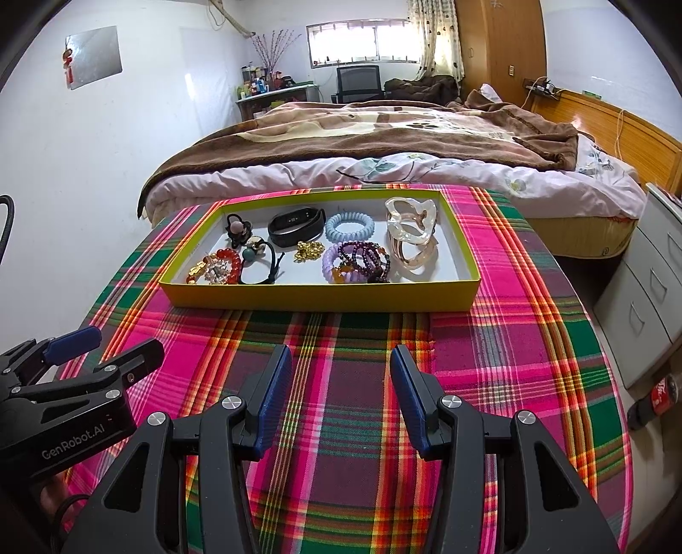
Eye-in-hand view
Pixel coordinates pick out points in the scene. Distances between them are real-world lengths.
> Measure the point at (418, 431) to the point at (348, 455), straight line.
I get 80 millimetres.
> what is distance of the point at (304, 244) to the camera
About 264 millimetres from the camera.
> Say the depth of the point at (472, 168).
Approximately 547 millimetres.
